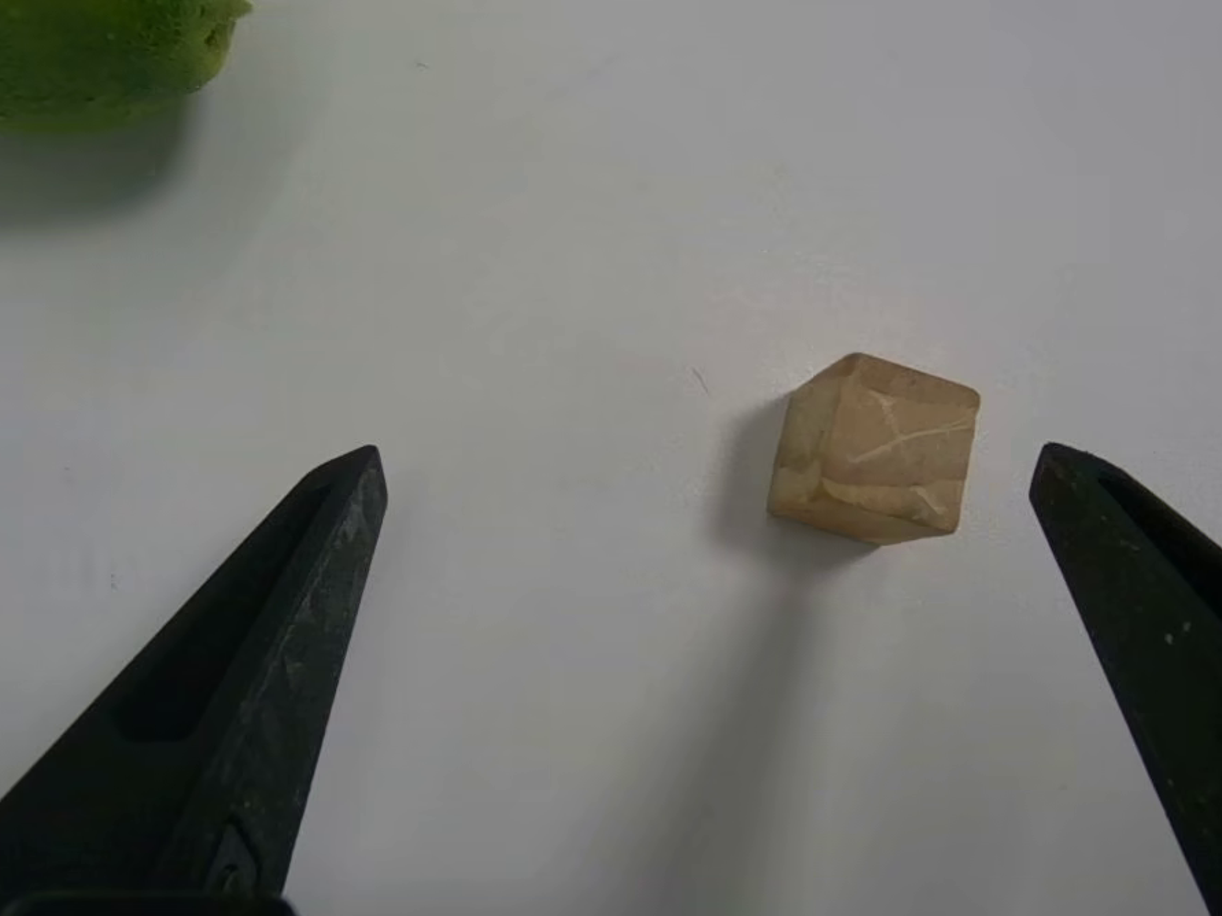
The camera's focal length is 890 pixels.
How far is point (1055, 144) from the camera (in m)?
0.189
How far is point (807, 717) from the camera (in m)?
0.163
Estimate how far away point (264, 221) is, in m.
0.157
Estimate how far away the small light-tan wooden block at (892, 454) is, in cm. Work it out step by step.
Physical span ≈ 3.4 cm
Edges: (781, 430), (969, 471)
Span in the image = √((969 − 781)² + (471 − 430)²) = 192 px
Distance = focal length × physical span ÷ span in the image = 890 × 3.4 ÷ 192 = 15.8 cm
